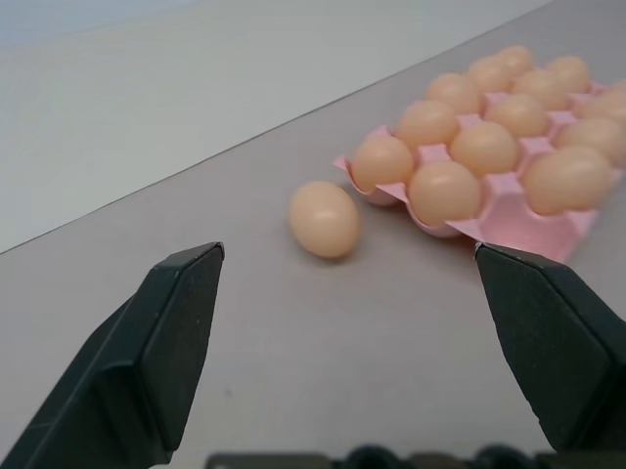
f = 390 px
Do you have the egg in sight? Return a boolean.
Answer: True
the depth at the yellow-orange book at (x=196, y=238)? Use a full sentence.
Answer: I can't find the yellow-orange book in this picture.
